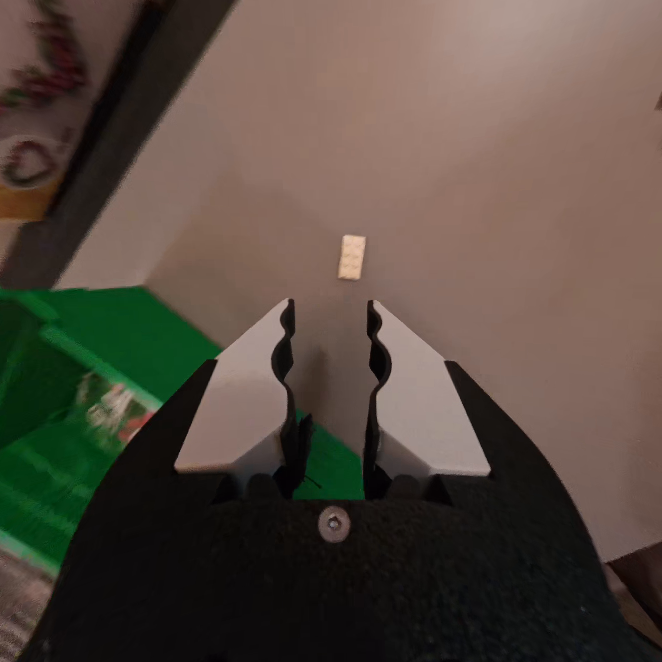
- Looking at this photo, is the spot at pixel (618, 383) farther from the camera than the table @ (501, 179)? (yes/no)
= Yes.
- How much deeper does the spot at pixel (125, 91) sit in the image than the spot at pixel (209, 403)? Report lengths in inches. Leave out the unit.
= 4.8
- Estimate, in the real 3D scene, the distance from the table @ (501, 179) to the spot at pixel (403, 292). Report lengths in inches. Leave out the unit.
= 3.9
